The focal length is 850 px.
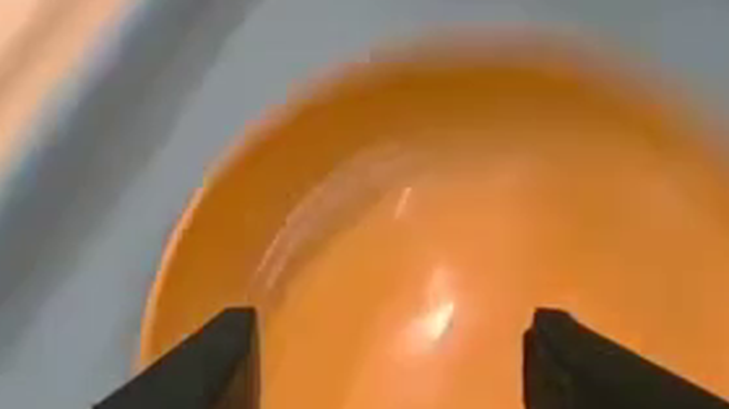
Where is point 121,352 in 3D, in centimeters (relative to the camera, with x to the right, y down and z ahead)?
(-8.4, 5.1, 28.8)

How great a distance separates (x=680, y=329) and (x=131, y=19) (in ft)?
0.800

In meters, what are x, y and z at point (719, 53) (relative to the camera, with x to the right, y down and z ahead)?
(0.161, -0.069, 0.388)

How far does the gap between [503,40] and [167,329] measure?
18.9 cm

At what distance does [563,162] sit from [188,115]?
14.8 centimetres

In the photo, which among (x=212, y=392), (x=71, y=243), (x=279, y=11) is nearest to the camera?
(x=212, y=392)

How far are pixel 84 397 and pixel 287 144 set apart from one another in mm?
111

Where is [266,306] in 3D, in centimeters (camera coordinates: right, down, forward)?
(-3.5, 3.6, 30.0)

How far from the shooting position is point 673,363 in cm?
32.6

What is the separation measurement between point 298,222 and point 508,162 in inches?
3.51

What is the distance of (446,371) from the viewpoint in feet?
1.017

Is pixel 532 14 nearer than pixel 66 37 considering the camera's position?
No

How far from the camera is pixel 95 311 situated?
0.290m

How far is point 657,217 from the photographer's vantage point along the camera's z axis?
334 mm

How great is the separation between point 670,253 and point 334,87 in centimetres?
14.7

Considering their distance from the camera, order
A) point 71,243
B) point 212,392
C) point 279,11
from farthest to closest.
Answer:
point 279,11
point 71,243
point 212,392

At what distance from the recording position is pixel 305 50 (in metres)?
0.340

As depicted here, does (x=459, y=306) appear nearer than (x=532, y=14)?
Yes

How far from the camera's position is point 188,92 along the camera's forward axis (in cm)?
32.3

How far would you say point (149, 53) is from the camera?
31.9 centimetres

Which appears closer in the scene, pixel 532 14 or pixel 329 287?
pixel 329 287

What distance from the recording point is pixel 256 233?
0.298m

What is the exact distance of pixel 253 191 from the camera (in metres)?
0.293
